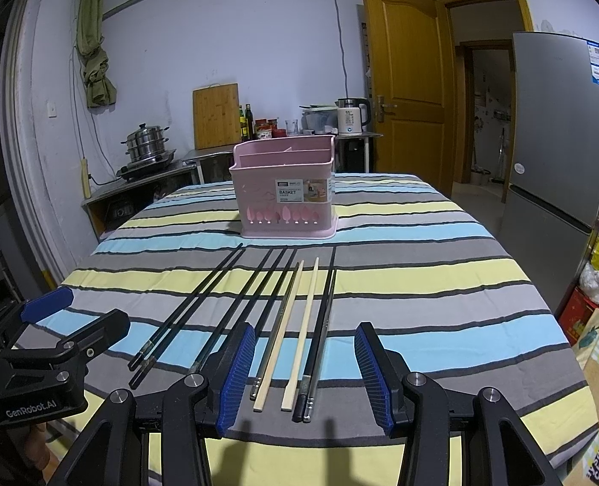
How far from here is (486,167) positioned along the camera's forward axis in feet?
9.85

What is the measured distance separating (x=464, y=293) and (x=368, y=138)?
1.59 m

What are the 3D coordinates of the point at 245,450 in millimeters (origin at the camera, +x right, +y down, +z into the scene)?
(-36, 135, 130)

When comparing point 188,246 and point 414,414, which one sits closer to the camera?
point 414,414

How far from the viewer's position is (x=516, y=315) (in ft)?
0.64

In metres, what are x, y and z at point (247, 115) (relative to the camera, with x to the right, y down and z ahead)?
(-0.351, -0.871, 1.610)

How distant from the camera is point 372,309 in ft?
0.79

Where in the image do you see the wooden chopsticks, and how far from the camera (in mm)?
[283,327], 232 mm

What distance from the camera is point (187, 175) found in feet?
4.37

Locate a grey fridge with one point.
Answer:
(560,139)

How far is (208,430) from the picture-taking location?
57 millimetres

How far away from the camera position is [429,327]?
0.690 feet

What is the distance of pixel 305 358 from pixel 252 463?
0.10 metres

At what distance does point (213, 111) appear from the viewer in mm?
1532

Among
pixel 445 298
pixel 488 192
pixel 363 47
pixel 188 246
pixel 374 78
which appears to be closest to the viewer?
pixel 445 298

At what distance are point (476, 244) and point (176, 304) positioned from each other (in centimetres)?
39.8

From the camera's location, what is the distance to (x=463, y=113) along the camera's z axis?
2502 millimetres

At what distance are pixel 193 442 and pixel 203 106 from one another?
1.86 metres
